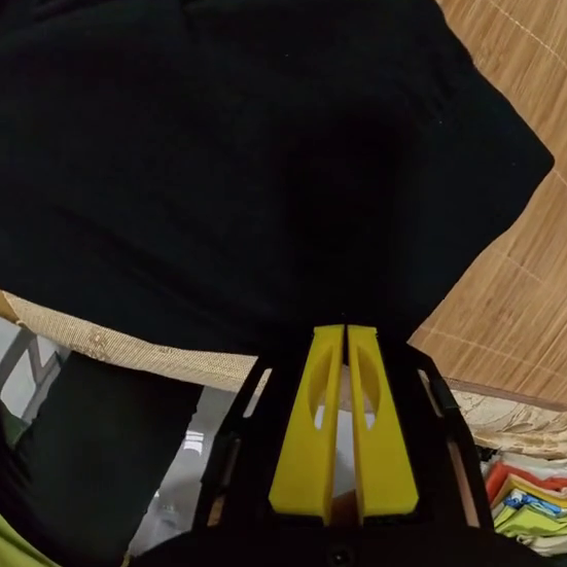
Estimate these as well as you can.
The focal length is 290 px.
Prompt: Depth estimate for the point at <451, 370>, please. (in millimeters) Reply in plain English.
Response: The z-distance from the camera to the point at <451, 370> is 241 mm.

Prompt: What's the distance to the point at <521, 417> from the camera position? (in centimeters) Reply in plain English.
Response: Along the camera's viewing axis, the point at <521, 417> is 28.3 cm out.

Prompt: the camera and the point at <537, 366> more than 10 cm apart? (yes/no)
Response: yes

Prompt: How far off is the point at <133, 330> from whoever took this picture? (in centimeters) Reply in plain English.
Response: Along the camera's viewing axis, the point at <133, 330> is 21.0 cm out.

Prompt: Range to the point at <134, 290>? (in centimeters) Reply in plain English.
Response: From the viewpoint of this photo, the point at <134, 290> is 19.2 cm away.

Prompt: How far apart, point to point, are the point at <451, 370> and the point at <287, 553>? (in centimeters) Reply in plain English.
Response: From the point at <451, 370> to the point at <287, 553> it is 26.5 cm.

